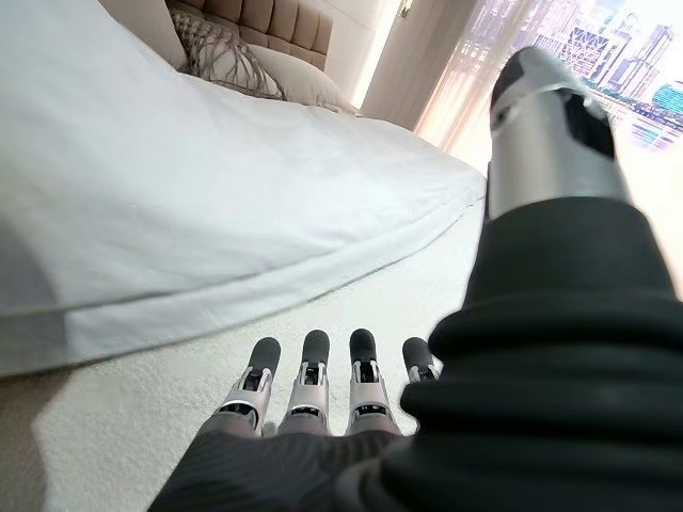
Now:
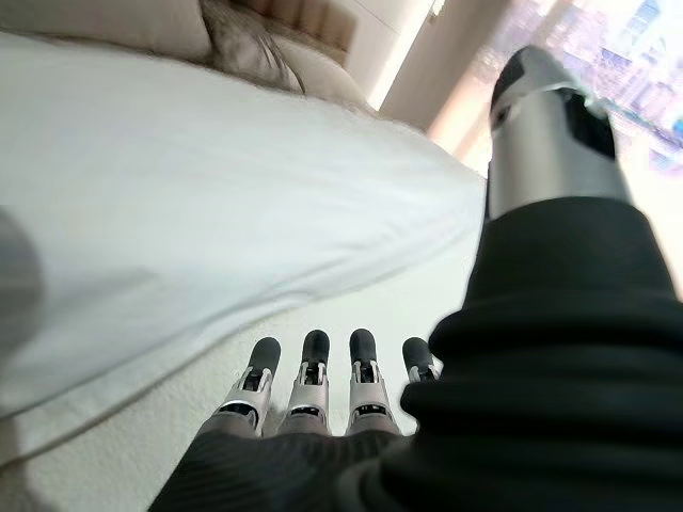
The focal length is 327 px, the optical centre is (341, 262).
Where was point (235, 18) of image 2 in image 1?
[208, 28]
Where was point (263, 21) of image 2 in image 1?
[236, 29]
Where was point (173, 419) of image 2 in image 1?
[168, 420]
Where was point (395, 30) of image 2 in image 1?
[370, 28]
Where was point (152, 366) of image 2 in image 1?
[144, 371]
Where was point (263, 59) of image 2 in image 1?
[239, 66]
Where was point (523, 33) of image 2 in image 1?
[496, 20]
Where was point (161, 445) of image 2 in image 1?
[159, 446]
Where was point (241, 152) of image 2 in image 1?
[220, 158]
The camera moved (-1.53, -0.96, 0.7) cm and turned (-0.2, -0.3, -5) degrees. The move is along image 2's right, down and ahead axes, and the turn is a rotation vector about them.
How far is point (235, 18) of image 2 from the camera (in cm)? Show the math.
In image 1: (208, 28)
Lens distortion: small
Corrected for the turn = (208, 28) rotated by (0.2, 0.3, 5) degrees = (231, 16)
Disparity in x = 231 - 235 = -4 px, too small to triangulate
Depth ≈ 111.7 cm
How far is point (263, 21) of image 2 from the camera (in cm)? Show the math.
In image 1: (236, 29)
Lens distortion: small
Corrected for the turn = (236, 29) rotated by (0.2, 0.3, 5) degrees = (258, 19)
Disparity in x = 258 - 263 = -5 px, too small to triangulate
Depth ≈ 140.8 cm
